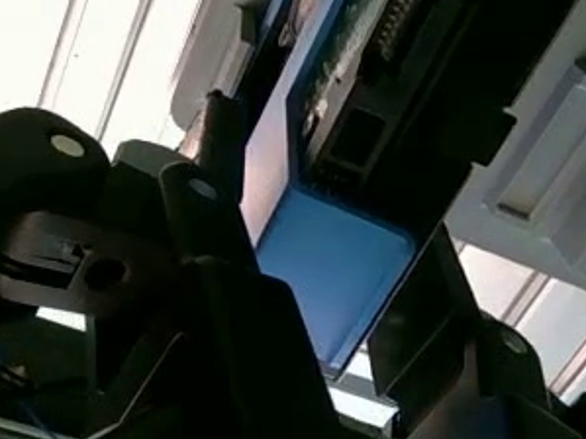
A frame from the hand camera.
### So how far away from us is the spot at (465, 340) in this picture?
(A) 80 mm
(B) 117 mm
(B) 117 mm

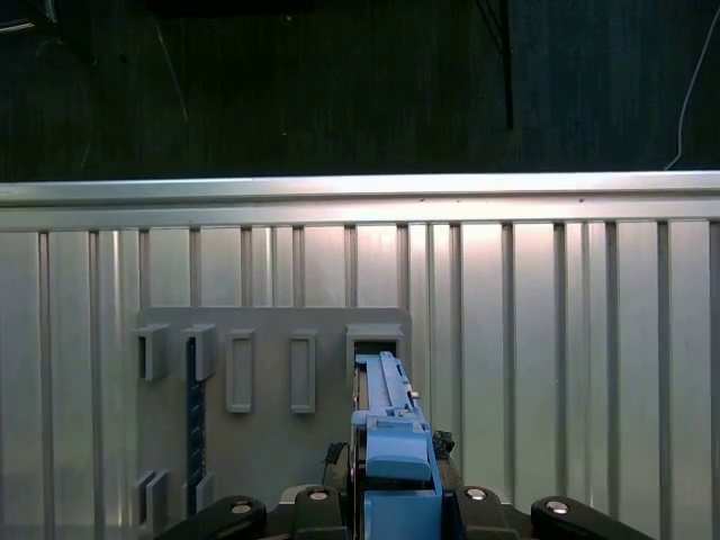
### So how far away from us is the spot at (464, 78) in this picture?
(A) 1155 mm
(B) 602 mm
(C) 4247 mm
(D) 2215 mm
(A) 1155 mm

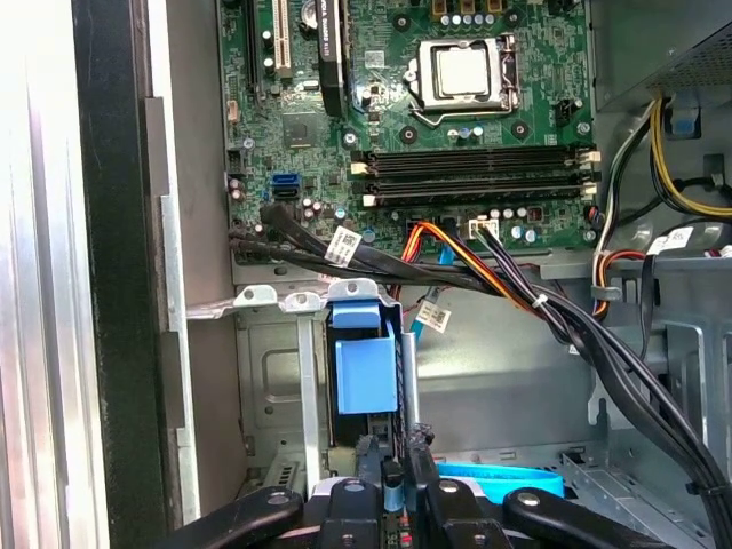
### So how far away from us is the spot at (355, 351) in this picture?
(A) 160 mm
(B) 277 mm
(A) 160 mm

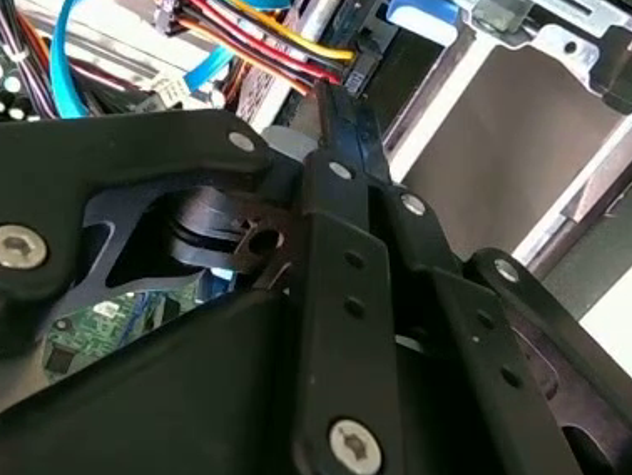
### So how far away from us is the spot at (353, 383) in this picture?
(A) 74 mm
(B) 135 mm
(A) 74 mm

